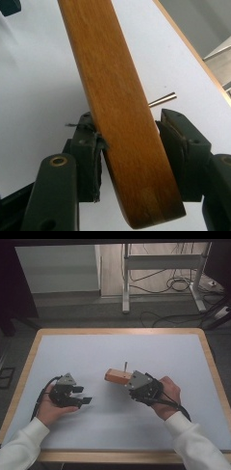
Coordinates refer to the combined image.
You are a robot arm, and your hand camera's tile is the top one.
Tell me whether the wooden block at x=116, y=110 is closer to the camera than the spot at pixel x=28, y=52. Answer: yep
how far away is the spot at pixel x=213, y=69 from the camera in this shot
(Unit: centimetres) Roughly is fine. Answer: around 191 cm
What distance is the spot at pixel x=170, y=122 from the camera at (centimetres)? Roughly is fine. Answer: around 10 cm
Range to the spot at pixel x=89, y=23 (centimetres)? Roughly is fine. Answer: around 9 cm
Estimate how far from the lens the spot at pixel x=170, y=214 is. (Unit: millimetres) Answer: around 78 mm
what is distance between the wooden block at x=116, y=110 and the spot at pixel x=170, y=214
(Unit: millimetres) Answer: around 44 mm
